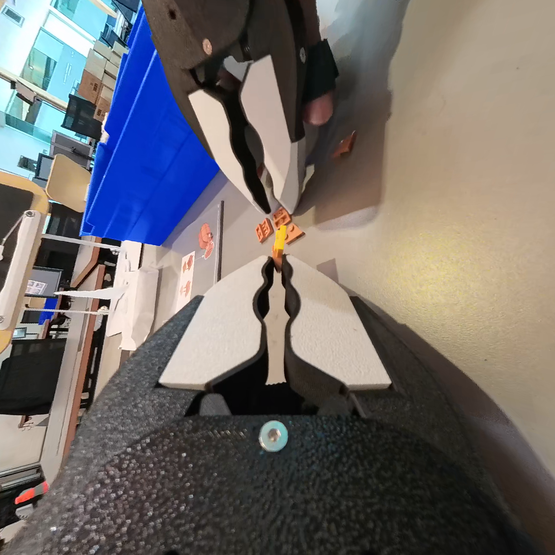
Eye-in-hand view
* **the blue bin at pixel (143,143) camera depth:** 24 cm.
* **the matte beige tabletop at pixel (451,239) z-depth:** 11 cm.
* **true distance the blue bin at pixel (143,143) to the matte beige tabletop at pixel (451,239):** 28 cm.
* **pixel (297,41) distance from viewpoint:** 11 cm.
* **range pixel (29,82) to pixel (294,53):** 782 cm.
